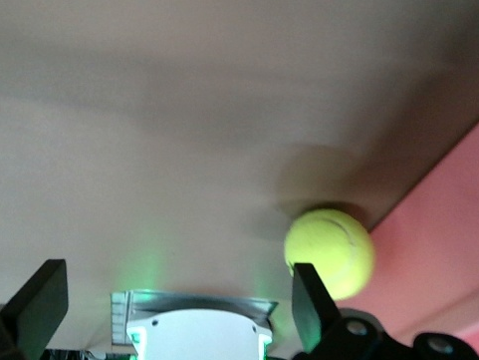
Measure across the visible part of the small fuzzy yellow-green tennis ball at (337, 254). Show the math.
Actual span ≈ 6.8 cm
Edges: (289, 227), (371, 274)
Apparent span = √((371 − 289)² + (274 − 227)²) = 95 px
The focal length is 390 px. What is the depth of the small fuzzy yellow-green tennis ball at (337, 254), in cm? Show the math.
Distance from the camera = focal length × actual span / apparent span = 390 × 6.8 / 95 = 27.9 cm
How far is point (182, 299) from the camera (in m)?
0.440
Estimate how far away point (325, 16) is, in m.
0.182
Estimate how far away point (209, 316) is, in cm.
44.2
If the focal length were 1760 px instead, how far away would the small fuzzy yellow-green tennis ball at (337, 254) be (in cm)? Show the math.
Distance from the camera = focal length × actual span / apparent span = 1760 × 6.8 / 95 = 126.0 cm
